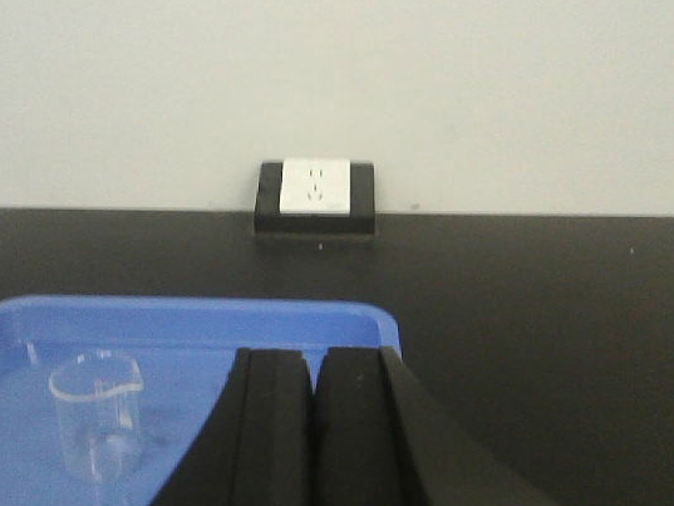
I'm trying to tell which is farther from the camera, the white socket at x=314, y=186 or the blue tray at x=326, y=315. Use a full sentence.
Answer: Looking at the white socket at x=314, y=186 and the blue tray at x=326, y=315, the one further back is the white socket.
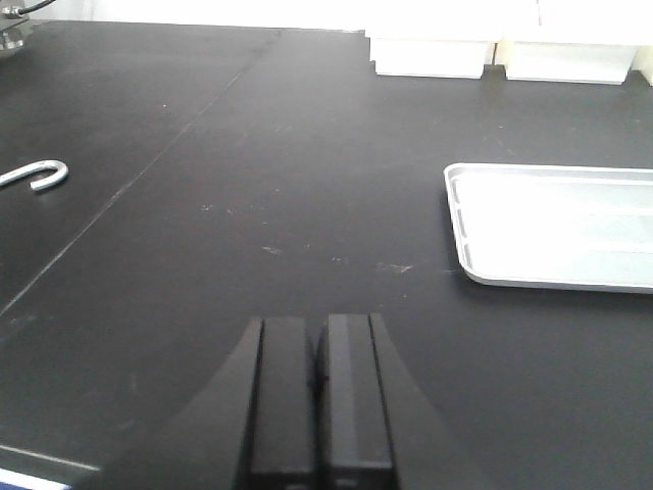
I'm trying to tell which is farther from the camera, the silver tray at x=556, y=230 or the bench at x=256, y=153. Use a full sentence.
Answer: Looking at the silver tray at x=556, y=230 and the bench at x=256, y=153, the one further back is the bench.
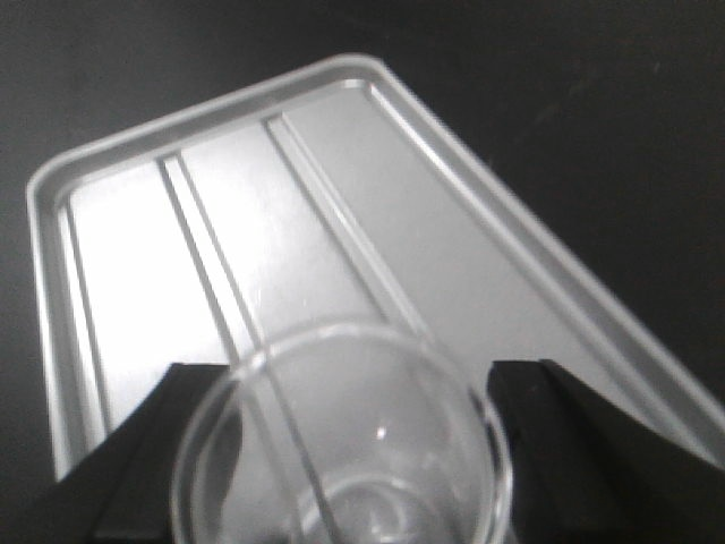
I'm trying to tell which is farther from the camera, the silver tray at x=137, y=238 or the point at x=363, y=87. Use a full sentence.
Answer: Looking at the silver tray at x=137, y=238 and the point at x=363, y=87, the one further back is the point at x=363, y=87.
